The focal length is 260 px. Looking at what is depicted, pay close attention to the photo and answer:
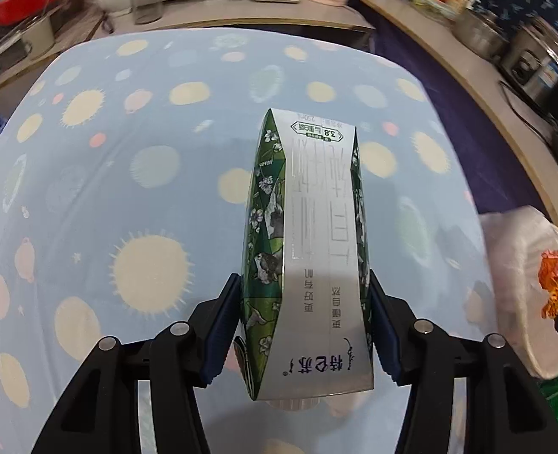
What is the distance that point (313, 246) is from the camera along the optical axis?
94mm

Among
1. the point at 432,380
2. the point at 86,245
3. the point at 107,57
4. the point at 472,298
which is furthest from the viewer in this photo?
the point at 107,57

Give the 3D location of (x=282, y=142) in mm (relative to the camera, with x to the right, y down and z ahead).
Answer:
(1, -36, 108)

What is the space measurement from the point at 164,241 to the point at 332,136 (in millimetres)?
148

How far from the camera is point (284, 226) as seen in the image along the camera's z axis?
9.6 centimetres

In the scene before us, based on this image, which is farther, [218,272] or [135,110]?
[135,110]

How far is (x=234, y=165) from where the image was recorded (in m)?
0.228

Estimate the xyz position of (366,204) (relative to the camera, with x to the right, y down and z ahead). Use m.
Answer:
(0.081, -0.021, 0.234)

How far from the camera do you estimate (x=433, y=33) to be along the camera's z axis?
458mm

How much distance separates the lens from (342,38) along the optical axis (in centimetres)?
53.1

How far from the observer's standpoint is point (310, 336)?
0.275 feet

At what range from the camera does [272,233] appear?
0.315ft

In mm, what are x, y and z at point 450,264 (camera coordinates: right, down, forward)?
(175, 42, 226)

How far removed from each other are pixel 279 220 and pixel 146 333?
14.2 centimetres

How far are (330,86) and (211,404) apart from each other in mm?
350

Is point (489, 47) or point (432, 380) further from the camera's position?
point (489, 47)

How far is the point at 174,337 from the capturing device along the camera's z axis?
0.074 metres

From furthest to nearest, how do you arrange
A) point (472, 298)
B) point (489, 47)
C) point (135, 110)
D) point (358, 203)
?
1. point (489, 47)
2. point (135, 110)
3. point (472, 298)
4. point (358, 203)

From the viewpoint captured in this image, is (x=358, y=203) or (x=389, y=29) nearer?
(x=358, y=203)

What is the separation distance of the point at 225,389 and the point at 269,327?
113 millimetres

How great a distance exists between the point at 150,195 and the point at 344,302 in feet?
0.598

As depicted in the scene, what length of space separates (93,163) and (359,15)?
2.448ft

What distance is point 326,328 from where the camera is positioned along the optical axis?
8.5 cm
